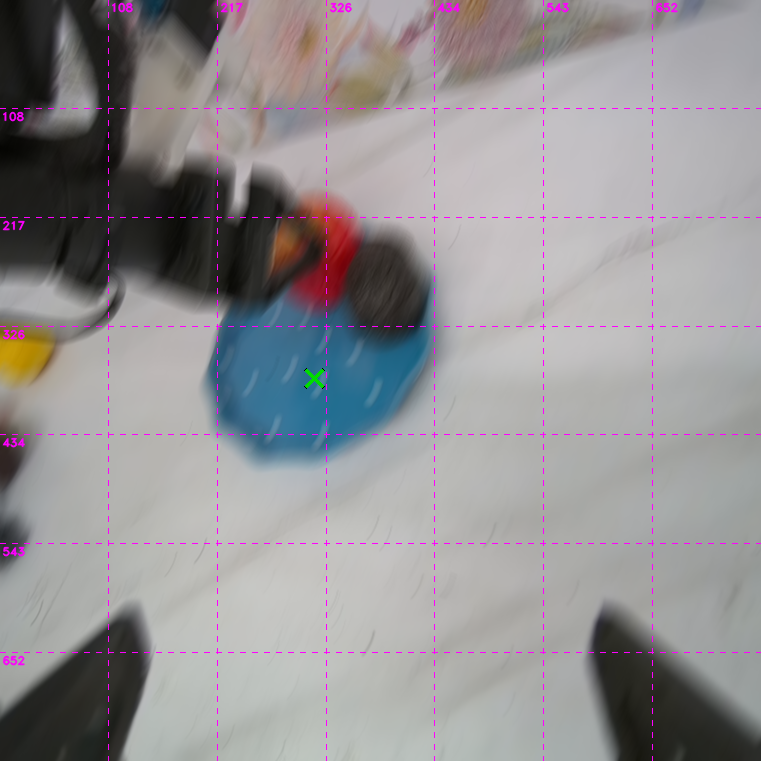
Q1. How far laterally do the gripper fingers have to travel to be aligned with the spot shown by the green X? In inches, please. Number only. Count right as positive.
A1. -1.7

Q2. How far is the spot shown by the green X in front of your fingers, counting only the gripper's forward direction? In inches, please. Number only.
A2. 10.1

